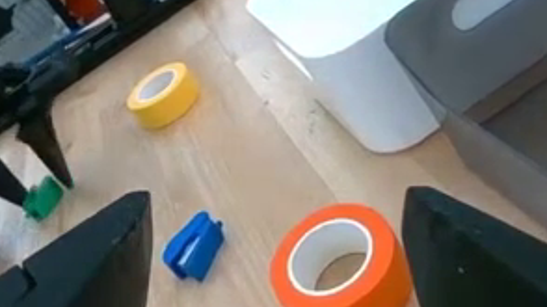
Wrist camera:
For this image, determine the depth of pixel column 508, row 255. (in cm)
8.0 cm

If I drew a straight line from pixel column 350, row 274 to pixel column 397, row 12, how long would it be? (in cm)
13.0 cm

From pixel column 268, row 114, how far is pixel column 521, row 34? (in cm)
18.6 cm

How much is the distance from pixel column 13, row 75 to pixel column 508, row 255? (in cm)
48.2 cm

Let me know the depth of pixel column 350, row 274. (in cm)
30.2 cm

